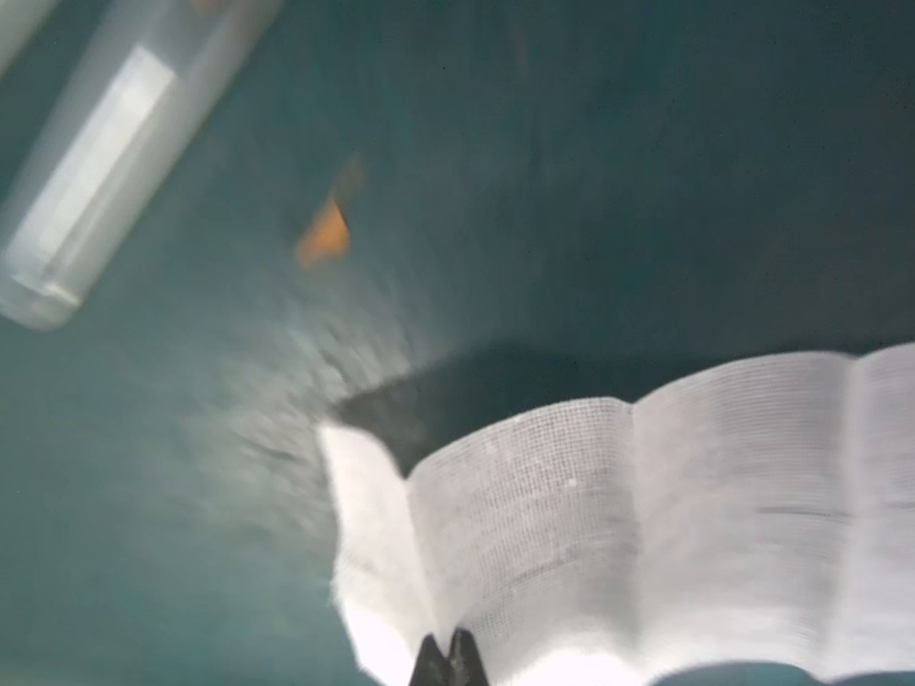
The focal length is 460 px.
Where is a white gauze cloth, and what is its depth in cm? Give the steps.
Location: (825, 514)
Edges: (699, 373), (728, 661)
Apparent size = sqrt((728 - 699)^2 + (661 - 373)^2) = 289 px
Physical size ≈ 7.0 cm
Distance = focal length * physical size / apparent size = 460 * 7.0 / 289 = 11.1 cm
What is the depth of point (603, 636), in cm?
11.3
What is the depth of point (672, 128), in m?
0.09
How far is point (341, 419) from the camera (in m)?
0.12
